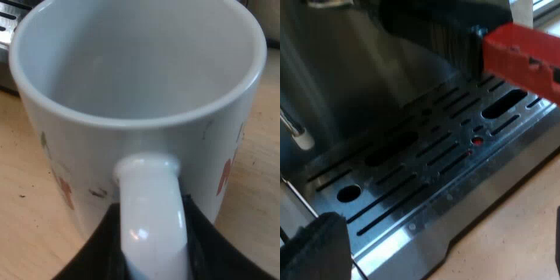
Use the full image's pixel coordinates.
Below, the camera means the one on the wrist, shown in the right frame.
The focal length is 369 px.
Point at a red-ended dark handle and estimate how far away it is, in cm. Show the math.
Position in the image: (543, 58)
Opposite edges: (532, 92), (550, 34)
Size in pixels = √((550 − 532)² + (92 − 34)²) = 61 px
Real size ≈ 2.4 cm
Distance from the camera = focal length × real size ÷ size in pixels = 369 × 2.4 ÷ 61 = 14.5 cm
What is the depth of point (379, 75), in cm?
33.6
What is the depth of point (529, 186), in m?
0.346
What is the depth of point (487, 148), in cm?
31.3
